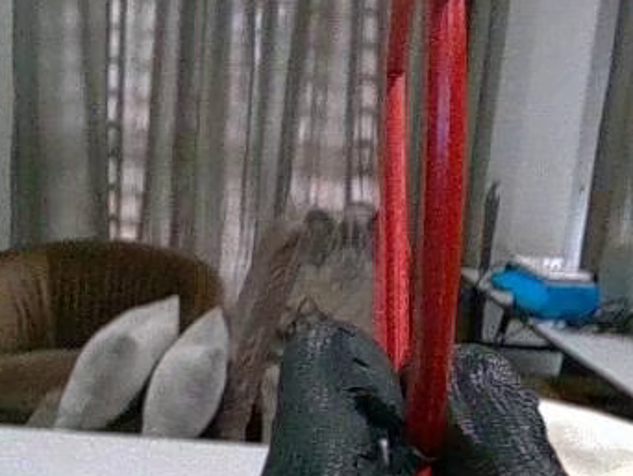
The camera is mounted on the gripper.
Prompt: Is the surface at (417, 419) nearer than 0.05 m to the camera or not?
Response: nope

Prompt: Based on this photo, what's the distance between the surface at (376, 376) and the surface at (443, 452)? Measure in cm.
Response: 1.0 cm

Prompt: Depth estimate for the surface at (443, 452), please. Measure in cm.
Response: 7.1 cm

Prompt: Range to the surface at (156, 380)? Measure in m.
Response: 1.441 m

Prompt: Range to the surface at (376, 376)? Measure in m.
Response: 0.076 m

